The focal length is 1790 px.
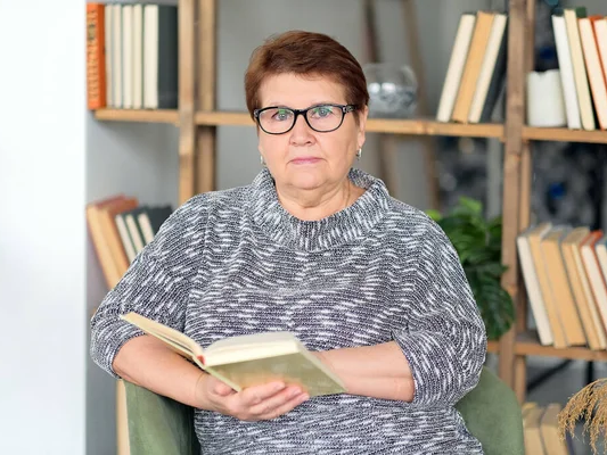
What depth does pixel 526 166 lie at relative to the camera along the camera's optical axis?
4.76 metres

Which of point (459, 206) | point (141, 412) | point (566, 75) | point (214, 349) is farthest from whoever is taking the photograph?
point (459, 206)

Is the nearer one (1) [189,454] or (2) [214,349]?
(2) [214,349]

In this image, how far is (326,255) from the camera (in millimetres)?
3298

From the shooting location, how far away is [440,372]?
120 inches

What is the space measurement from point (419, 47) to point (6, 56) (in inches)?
93.4

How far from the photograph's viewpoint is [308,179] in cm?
327

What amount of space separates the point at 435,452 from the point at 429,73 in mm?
3871

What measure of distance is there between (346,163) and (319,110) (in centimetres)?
14

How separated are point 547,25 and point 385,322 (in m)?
3.28

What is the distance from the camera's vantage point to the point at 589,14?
6.39 m

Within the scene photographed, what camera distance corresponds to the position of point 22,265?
16.3 feet

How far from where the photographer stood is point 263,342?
8.01 feet

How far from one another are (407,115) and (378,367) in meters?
2.04

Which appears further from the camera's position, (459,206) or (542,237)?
(459,206)

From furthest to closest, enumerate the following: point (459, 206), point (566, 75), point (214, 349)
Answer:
point (459, 206) → point (566, 75) → point (214, 349)

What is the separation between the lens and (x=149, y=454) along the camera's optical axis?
291 centimetres

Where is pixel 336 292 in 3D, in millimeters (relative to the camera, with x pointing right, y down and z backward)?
(59, 117, -3185)

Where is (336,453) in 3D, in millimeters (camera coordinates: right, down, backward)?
(56, 382, -3020)

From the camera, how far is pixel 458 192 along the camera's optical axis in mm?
6860

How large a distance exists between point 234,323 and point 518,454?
56 centimetres

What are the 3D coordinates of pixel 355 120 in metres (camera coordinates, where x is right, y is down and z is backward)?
(0.10, -0.20, -3.36)

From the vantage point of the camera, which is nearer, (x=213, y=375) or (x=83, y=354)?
(x=213, y=375)
